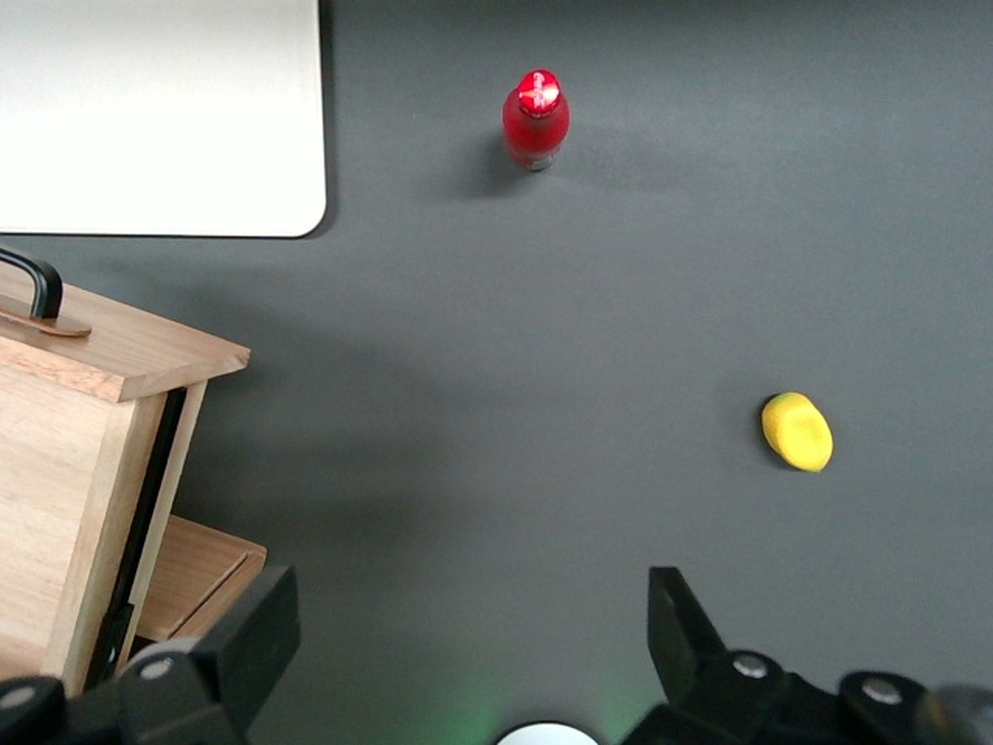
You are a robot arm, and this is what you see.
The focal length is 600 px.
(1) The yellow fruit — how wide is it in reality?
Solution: Around 79 mm
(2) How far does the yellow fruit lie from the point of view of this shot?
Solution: Around 574 mm
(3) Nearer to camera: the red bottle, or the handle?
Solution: The handle
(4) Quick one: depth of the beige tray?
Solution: Around 561 mm
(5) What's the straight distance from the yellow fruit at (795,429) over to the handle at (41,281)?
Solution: Around 602 mm
